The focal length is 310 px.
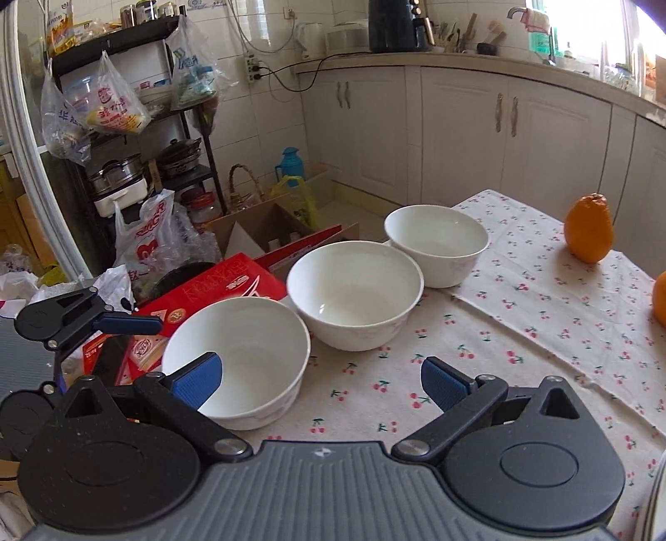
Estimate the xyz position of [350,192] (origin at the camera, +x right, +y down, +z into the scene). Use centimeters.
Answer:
(16.5, -52.8, 172.1)

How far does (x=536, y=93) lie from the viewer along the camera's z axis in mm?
676

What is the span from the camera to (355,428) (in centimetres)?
20.9

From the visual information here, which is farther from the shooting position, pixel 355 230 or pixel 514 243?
pixel 355 230

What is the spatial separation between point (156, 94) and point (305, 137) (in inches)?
40.22

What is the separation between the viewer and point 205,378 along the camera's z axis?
11.2cm

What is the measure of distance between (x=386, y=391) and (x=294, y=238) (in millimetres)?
962

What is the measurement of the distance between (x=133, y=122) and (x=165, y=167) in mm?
395

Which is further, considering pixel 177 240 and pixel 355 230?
pixel 177 240

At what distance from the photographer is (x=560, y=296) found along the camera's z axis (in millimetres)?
280

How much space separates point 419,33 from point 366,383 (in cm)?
141.2

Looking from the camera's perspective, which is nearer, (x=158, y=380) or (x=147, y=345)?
(x=158, y=380)

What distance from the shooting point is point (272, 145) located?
66.44 inches

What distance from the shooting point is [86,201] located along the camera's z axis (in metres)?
0.958

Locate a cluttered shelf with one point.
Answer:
[124,103]

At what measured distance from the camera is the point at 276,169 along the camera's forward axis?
1.631 metres

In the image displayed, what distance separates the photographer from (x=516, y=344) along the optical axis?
0.244m

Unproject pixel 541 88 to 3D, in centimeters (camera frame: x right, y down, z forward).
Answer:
(70.0, -62.6, 65.0)
